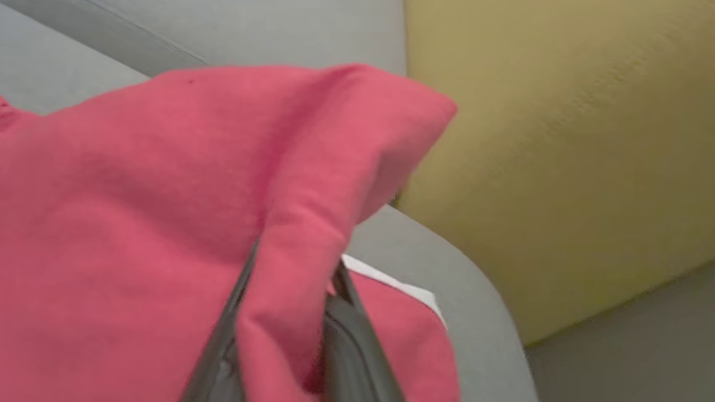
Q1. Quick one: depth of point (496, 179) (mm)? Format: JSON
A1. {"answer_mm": 480}

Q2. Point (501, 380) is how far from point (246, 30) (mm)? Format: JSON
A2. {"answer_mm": 445}

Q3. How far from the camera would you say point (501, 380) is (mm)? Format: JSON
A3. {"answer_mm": 333}

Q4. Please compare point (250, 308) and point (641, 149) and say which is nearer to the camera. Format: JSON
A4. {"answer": "point (250, 308)"}

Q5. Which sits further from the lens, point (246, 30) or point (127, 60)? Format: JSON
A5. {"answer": "point (246, 30)"}

